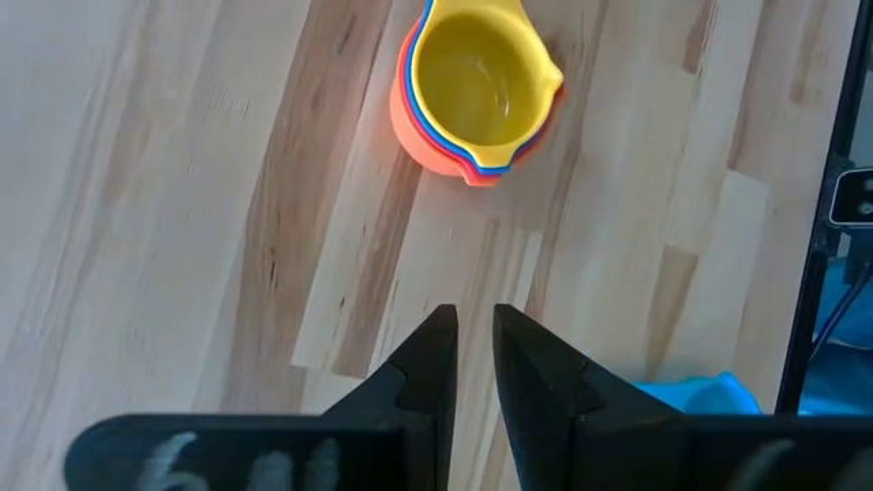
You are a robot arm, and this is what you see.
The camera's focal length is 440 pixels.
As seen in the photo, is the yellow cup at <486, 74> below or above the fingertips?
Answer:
above
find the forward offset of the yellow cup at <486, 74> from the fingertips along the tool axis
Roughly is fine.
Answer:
about 7in
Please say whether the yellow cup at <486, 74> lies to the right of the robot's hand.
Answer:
yep
